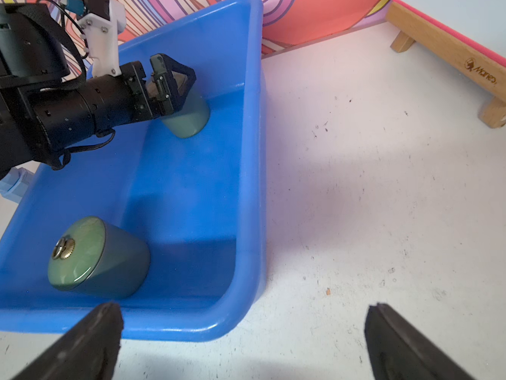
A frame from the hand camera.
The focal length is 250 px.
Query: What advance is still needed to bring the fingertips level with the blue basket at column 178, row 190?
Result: 28.5 cm in the pointing direction.
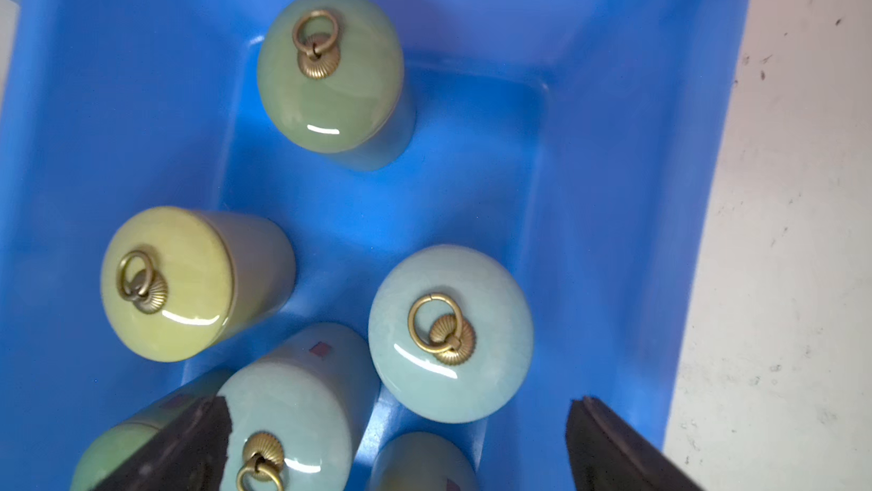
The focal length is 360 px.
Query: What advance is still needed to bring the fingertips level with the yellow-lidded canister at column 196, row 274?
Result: 9.2 cm in the pointing direction.
